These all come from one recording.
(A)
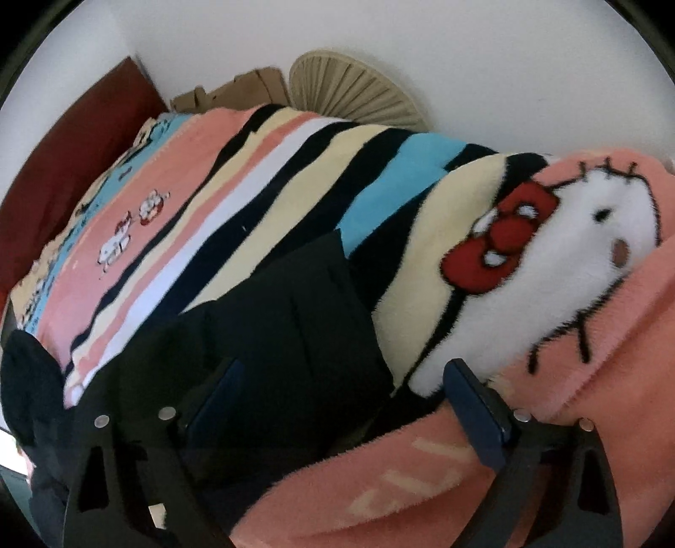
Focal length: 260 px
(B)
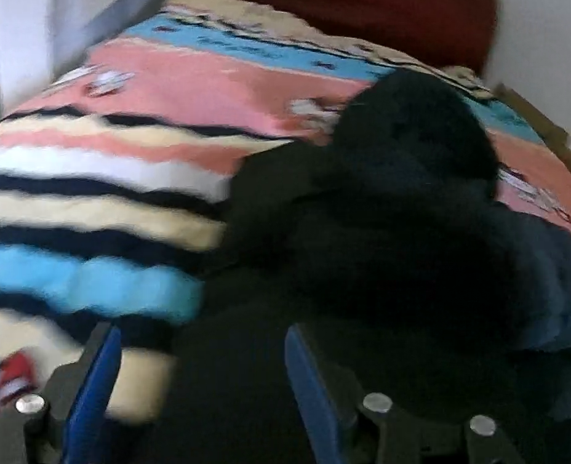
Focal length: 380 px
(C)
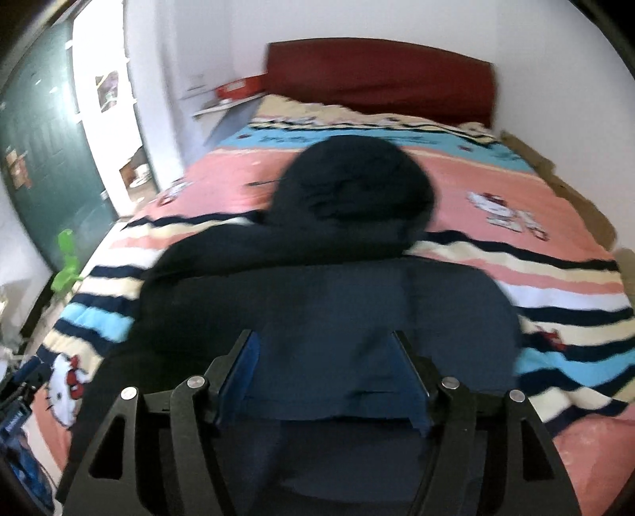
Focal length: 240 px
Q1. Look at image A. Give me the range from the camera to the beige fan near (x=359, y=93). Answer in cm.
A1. approximately 28.2 cm

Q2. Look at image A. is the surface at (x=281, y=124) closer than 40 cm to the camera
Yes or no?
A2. yes

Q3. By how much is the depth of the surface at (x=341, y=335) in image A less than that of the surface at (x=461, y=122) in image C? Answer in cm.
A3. 100.5 cm

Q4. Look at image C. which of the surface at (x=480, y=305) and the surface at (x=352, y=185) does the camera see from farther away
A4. the surface at (x=352, y=185)

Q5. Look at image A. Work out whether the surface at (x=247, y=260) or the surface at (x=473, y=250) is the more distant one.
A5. the surface at (x=247, y=260)

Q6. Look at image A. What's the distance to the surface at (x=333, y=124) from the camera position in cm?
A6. approximately 25.4 cm

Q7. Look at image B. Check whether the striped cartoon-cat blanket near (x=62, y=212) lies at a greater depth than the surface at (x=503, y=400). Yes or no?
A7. yes

